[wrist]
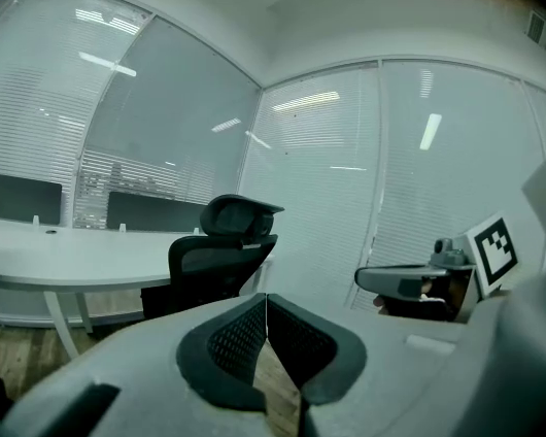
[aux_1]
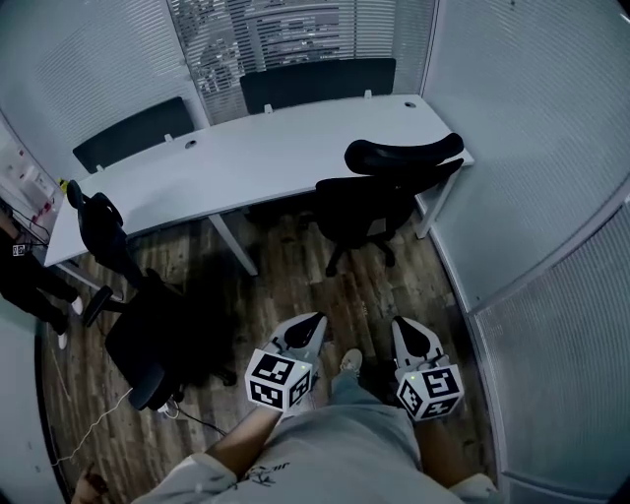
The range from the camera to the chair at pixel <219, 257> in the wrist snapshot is twenty-one inches.
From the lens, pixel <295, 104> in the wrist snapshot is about forty-seven inches away.
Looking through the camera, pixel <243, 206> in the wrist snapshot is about twenty inches away.
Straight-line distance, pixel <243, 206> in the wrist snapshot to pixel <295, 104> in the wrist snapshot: forty-eight inches.
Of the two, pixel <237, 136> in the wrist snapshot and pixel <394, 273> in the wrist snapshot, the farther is pixel <237, 136> in the wrist snapshot.
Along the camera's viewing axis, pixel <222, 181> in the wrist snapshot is fifty-two inches out.
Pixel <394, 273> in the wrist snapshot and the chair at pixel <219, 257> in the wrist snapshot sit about twenty inches from each other.
